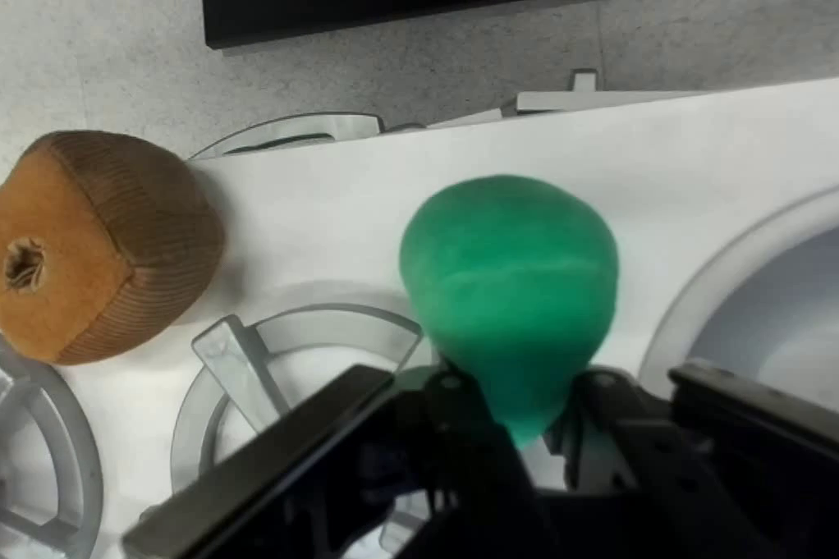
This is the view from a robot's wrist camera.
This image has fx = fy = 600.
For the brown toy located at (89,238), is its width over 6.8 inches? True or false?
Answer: False
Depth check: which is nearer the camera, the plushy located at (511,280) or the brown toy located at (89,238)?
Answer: That would be the plushy.
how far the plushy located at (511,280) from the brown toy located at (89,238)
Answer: They're about 5.2 inches apart.
